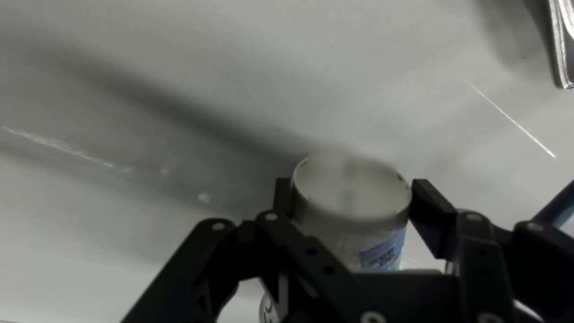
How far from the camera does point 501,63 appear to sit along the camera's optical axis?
0.543ft

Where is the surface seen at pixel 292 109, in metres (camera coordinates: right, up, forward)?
(0.001, 0.027, 0.170)

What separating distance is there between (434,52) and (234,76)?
96mm

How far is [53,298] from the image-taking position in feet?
0.831

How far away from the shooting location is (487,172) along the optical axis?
8.44 inches

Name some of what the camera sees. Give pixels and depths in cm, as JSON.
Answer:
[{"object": "pale cup", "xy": [341, 238], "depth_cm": 14.4}]

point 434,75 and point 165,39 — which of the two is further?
point 434,75

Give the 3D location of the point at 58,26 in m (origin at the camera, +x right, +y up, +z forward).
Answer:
(-0.094, 0.056, 0.134)

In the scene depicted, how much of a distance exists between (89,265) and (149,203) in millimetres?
81

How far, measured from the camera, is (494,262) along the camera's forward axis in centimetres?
9.0

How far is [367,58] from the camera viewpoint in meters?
0.157

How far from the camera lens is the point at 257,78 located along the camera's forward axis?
157mm

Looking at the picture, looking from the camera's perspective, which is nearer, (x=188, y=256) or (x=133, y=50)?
(x=188, y=256)

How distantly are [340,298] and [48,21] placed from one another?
0.497 ft

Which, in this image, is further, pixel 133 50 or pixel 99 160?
pixel 99 160

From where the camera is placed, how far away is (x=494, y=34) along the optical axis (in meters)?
0.156

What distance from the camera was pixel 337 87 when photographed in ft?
0.539

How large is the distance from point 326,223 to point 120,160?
0.383ft
